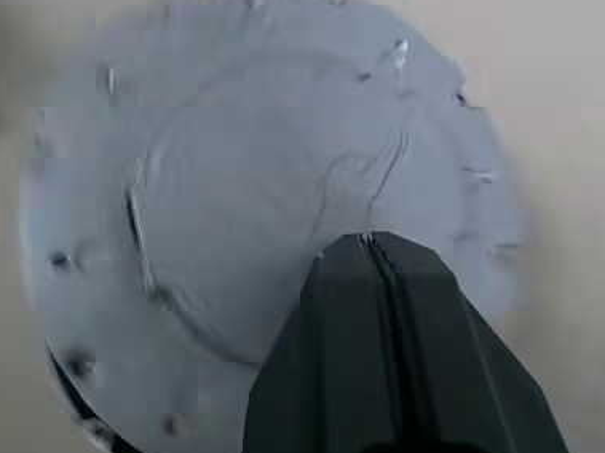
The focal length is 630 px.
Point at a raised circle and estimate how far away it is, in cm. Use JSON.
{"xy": [254, 201], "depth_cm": 10.3}
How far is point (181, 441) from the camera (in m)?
0.09
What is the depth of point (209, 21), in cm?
11.5
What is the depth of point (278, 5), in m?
0.12
